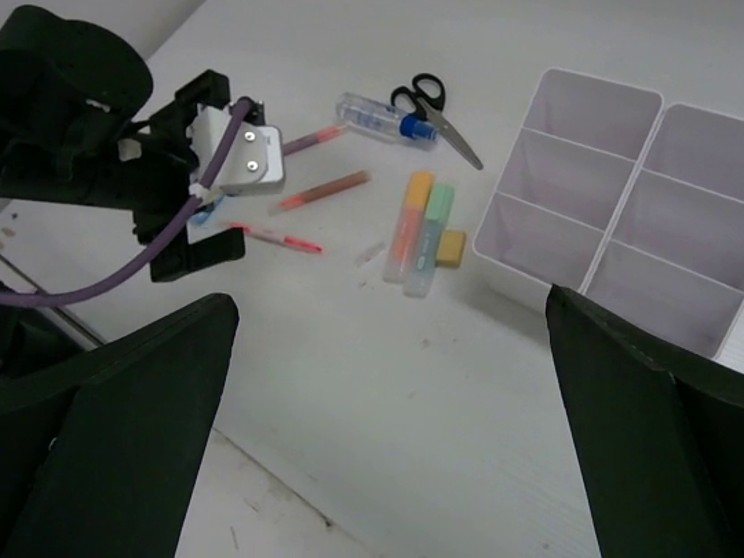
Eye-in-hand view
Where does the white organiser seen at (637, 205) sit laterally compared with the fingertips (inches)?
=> right by 7
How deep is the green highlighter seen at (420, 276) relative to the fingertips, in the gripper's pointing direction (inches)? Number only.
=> 8
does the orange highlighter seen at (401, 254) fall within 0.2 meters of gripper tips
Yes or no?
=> no
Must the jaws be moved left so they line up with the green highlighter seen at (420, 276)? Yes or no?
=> no
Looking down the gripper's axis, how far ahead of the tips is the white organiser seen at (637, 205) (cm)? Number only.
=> 20
